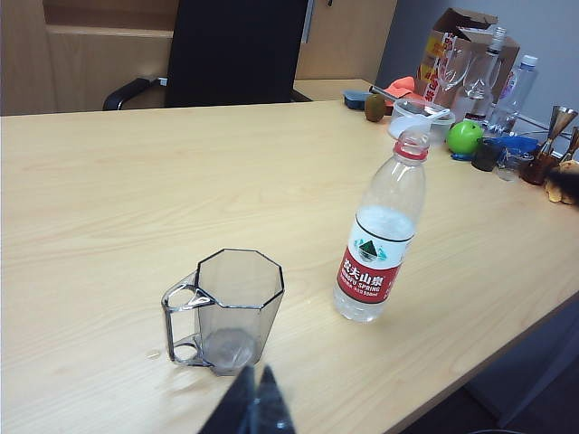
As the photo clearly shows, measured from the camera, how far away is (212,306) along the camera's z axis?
1.113 ft

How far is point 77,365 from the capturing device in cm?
37.9

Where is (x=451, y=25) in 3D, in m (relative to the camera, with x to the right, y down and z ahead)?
(0.442, -0.550, 1.180)

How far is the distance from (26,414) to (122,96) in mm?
1115

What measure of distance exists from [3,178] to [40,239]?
163 millimetres

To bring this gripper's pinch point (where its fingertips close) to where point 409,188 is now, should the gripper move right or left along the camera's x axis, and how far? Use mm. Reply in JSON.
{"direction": "right", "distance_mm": 117}

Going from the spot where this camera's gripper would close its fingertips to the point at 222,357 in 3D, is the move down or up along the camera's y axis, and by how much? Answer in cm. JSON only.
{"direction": "down", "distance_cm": 9.1}

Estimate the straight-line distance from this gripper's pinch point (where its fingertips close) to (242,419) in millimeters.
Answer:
15

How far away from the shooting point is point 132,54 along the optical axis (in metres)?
1.380

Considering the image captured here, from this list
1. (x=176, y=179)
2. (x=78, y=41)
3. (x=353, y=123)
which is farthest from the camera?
(x=78, y=41)

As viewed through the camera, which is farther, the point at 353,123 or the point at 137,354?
the point at 353,123

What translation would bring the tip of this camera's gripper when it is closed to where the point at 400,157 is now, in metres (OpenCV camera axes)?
(0.107, -0.095, 0.296)

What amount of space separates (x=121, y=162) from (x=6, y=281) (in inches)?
11.72

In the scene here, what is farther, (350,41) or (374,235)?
(350,41)

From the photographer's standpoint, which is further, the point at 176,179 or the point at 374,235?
the point at 176,179

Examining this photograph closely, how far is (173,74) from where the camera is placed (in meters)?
1.414

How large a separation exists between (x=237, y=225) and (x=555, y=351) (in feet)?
3.434

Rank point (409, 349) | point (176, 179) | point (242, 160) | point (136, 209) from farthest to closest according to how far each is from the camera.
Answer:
1. point (242, 160)
2. point (176, 179)
3. point (136, 209)
4. point (409, 349)

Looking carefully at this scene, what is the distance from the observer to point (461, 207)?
2.563 ft

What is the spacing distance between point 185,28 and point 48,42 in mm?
410

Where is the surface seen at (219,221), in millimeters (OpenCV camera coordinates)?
(-115, 6, 603)

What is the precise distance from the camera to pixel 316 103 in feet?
3.771

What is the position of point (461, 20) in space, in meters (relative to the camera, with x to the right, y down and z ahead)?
(0.464, -0.558, 1.163)

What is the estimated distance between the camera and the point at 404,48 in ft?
6.412

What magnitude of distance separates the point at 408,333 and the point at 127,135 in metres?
0.613

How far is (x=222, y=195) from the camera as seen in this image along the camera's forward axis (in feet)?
2.177

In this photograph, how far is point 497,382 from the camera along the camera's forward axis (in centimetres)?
133.3
